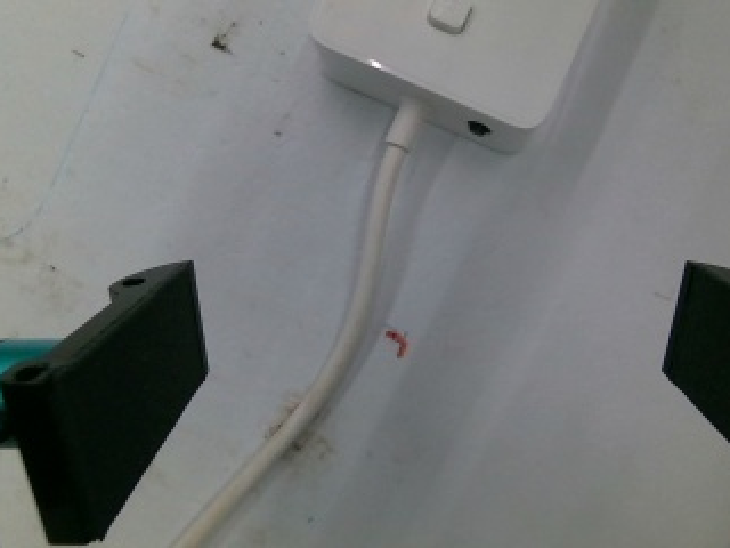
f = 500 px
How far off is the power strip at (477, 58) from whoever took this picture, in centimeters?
16.1 cm

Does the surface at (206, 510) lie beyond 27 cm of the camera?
no

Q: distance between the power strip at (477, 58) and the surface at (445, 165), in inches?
1.6 in

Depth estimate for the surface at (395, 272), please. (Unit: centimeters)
19.0 cm

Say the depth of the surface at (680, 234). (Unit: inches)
7.1 in

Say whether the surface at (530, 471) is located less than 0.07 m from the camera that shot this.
no

